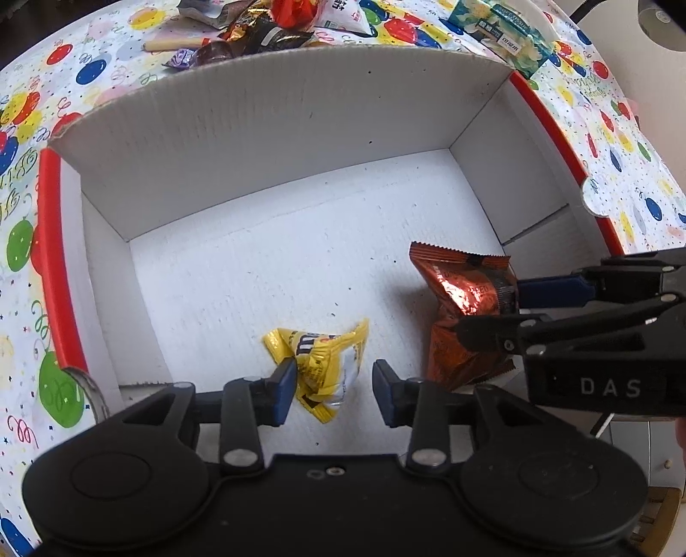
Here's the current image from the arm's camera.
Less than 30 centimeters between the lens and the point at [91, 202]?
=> yes
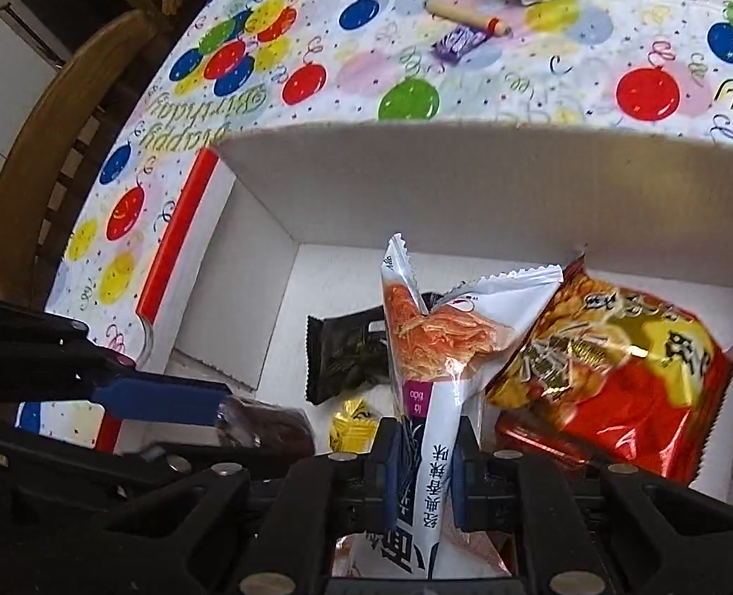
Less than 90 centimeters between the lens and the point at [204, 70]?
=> yes
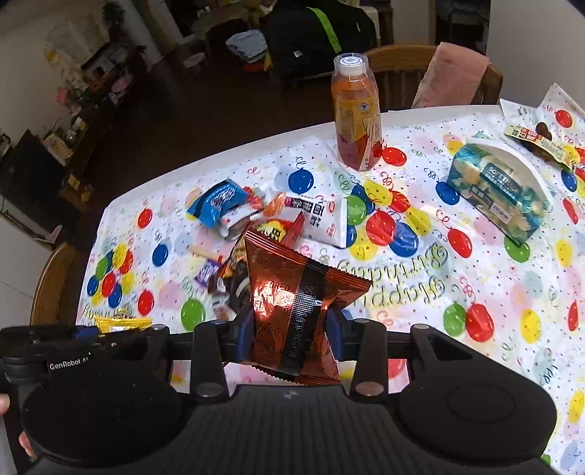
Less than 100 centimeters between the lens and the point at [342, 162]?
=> yes
